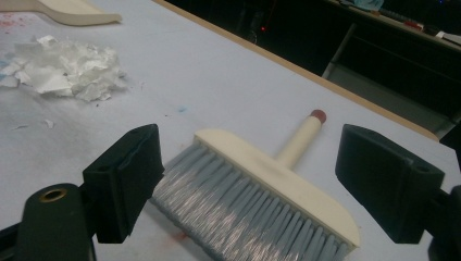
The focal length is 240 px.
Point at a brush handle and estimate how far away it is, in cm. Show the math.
Position in the image: (301, 138)
Edges: (295, 132), (309, 143)
Span in pixels = sqrt((309 - 295)^2 + (143 - 132)^2) = 18 px
Real span ≈ 2.0 cm
Distance from the camera = focal length * real span / span in pixels = 240 * 2.0 / 18 = 26.7 cm
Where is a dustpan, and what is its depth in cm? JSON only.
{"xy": [74, 14], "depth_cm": 36.2}
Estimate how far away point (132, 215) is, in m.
0.074
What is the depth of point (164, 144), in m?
0.231
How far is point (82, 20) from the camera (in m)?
0.373
